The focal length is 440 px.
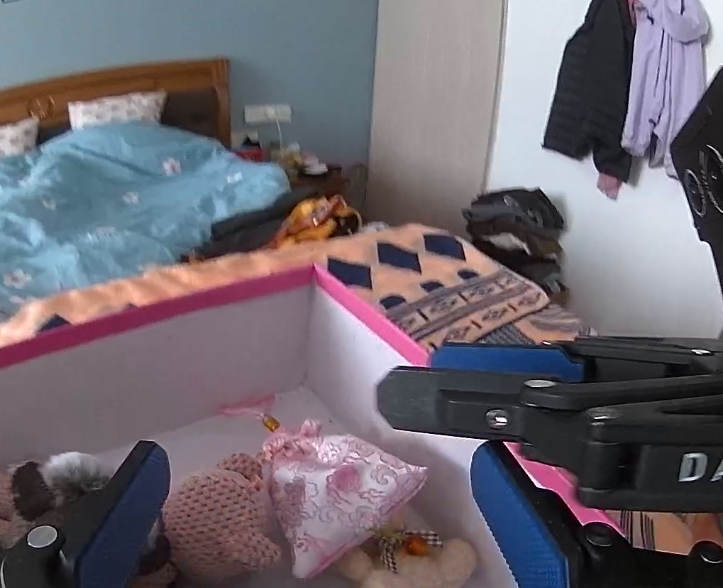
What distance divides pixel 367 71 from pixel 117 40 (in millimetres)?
1337

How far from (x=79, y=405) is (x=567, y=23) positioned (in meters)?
1.82

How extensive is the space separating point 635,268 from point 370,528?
1.54m

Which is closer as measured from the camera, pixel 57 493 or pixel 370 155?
pixel 57 493

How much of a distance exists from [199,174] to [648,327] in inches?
65.96

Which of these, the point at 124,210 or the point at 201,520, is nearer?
the point at 201,520

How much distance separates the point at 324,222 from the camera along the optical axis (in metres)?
0.78

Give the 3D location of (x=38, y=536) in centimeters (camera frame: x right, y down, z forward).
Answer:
(-6.2, 4.6, 5.8)

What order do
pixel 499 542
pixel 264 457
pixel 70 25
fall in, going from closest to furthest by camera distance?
pixel 499 542
pixel 264 457
pixel 70 25

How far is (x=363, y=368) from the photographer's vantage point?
0.876ft

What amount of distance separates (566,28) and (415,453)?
1.72 m

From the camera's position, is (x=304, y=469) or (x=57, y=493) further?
(x=304, y=469)

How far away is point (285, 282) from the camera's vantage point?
10.95 inches

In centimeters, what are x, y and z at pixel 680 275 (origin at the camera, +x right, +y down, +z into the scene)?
(108.4, -8.6, 119.4)

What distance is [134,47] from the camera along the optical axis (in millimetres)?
1585

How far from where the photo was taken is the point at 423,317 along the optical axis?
1.476ft

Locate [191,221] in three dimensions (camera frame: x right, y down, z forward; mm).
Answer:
(-417, -184, 1015)

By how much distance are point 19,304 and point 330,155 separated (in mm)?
2073

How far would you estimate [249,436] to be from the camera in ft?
0.94

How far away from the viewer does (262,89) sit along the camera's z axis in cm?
201.6

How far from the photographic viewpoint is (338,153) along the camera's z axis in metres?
2.41

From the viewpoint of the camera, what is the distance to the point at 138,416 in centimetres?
25.5

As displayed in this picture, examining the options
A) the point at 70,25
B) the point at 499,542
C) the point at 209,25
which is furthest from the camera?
the point at 209,25
